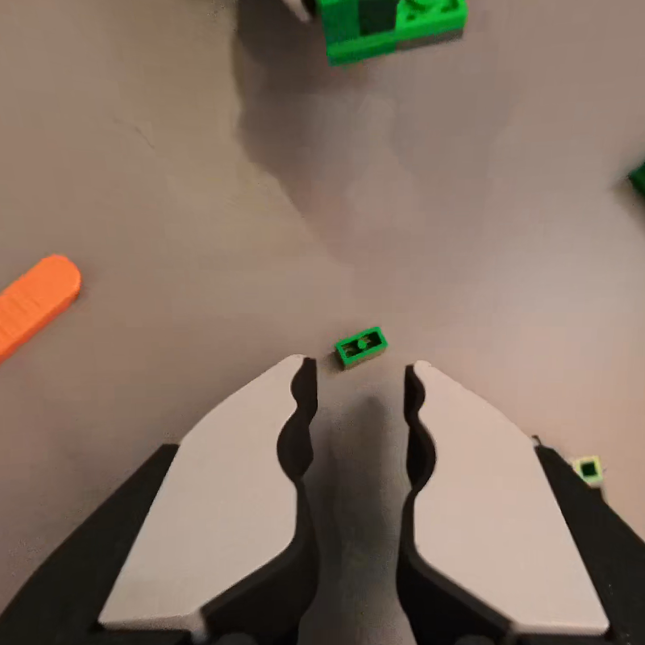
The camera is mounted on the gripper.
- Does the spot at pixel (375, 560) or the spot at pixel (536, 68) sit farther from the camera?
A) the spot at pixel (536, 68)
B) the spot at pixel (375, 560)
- A) the spot at pixel (536, 68)
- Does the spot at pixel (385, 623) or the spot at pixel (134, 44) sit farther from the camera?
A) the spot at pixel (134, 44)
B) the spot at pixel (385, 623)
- A) the spot at pixel (134, 44)
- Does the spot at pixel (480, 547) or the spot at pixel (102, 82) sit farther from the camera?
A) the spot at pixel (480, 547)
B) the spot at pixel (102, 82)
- B) the spot at pixel (102, 82)
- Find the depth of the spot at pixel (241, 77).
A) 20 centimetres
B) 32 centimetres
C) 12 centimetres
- A) 20 centimetres
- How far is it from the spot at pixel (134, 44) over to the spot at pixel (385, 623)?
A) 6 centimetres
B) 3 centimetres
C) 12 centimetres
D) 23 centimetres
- D) 23 centimetres
